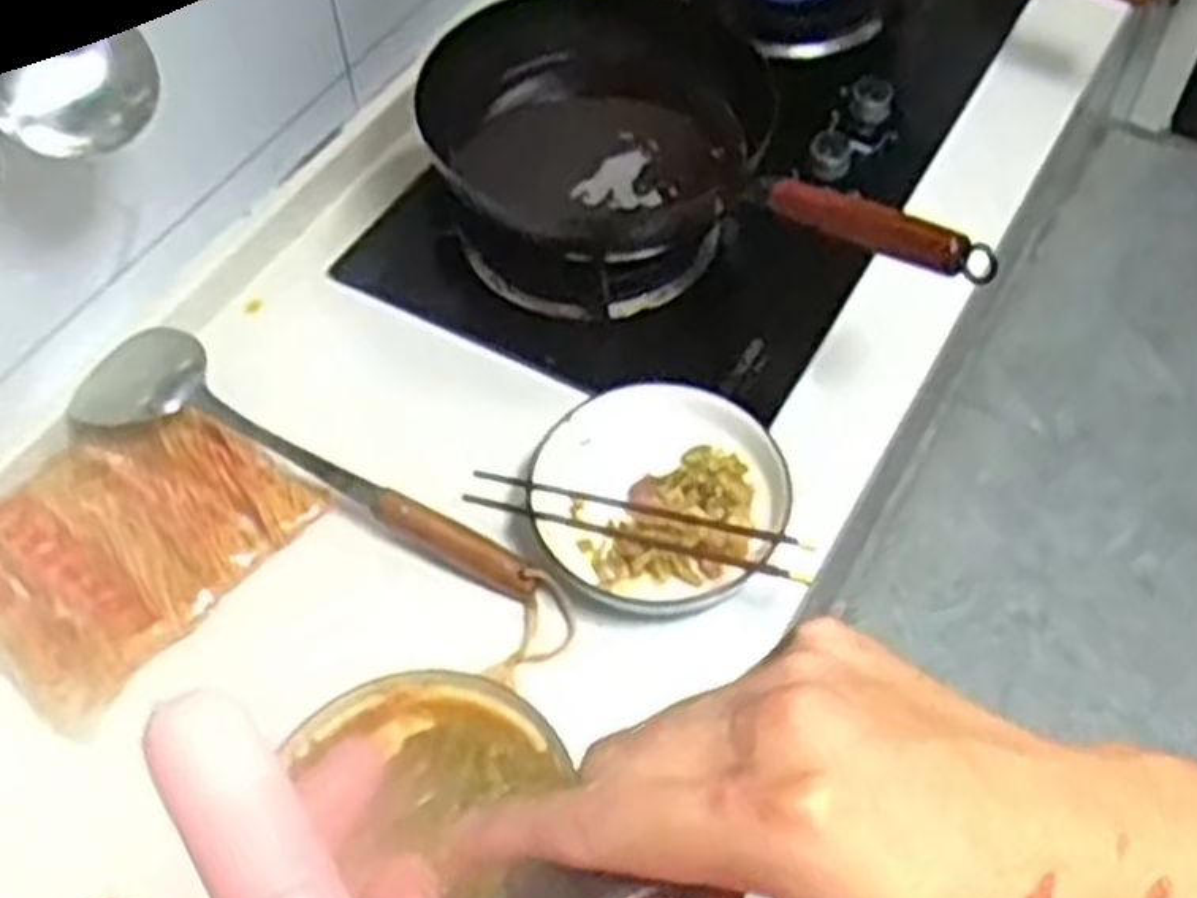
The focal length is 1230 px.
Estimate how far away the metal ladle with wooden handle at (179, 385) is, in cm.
90.3
